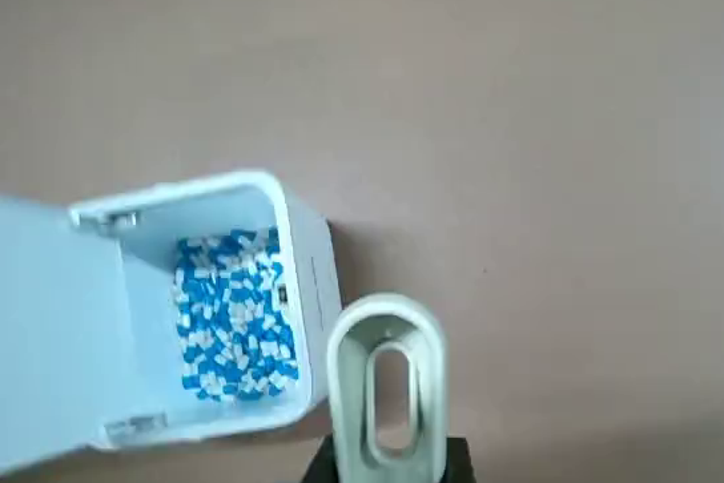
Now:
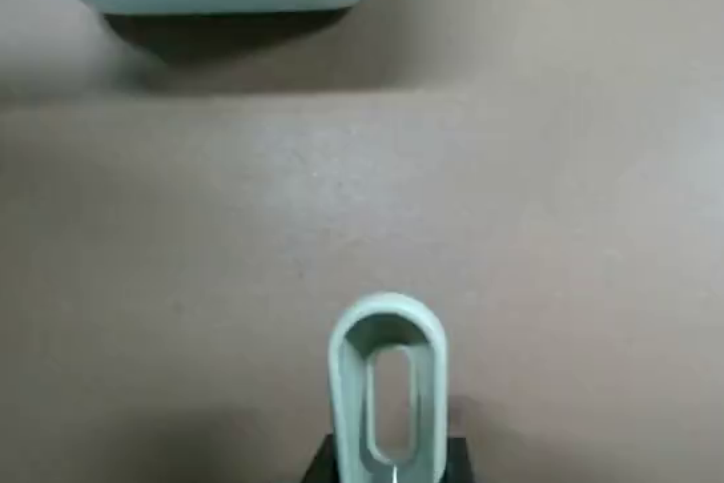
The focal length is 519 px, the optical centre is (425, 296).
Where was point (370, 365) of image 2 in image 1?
moved
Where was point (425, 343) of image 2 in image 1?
moved
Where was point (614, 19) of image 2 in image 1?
[503, 369]
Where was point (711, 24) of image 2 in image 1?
[566, 365]
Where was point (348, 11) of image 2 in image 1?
hidden
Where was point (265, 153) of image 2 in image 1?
hidden
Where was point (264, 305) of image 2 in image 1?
out of view
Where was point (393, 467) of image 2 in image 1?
moved
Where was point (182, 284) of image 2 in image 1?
out of view
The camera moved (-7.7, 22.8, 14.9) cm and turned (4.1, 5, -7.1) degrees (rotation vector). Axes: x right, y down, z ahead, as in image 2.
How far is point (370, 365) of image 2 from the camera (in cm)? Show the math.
Match in image 1: it moved, so can't triangulate
Depth ≈ 14.9 cm
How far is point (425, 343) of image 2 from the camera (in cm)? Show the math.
Match in image 1: it moved, so can't triangulate
Depth ≈ 13.4 cm
